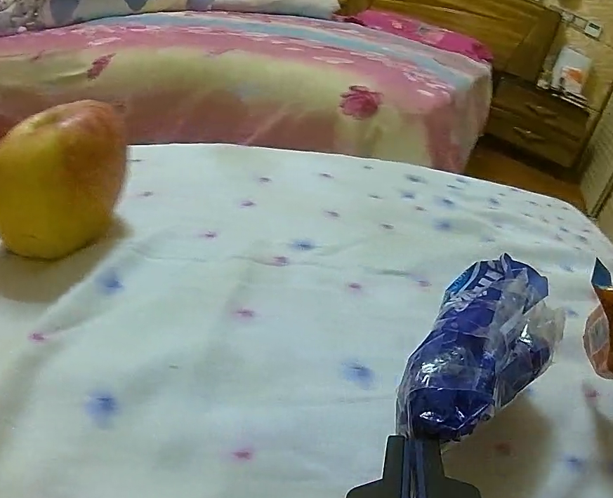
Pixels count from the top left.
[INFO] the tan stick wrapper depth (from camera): No tan stick wrapper in this image
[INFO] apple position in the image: (55, 177)
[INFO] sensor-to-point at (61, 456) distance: 13.2 centimeters
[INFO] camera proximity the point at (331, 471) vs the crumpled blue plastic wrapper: The crumpled blue plastic wrapper
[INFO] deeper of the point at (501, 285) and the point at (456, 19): The point at (456, 19)
